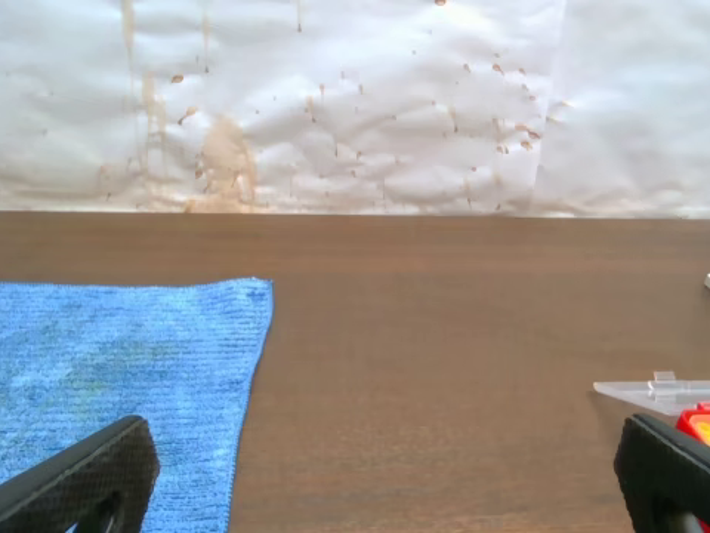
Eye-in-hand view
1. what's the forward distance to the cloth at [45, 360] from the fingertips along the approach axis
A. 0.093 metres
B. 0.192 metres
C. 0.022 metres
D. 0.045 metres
B. 0.192 metres
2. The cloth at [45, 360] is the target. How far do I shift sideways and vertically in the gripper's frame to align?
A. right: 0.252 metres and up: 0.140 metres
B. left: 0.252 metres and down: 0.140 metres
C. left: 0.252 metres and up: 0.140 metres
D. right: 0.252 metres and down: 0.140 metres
B. left: 0.252 metres and down: 0.140 metres
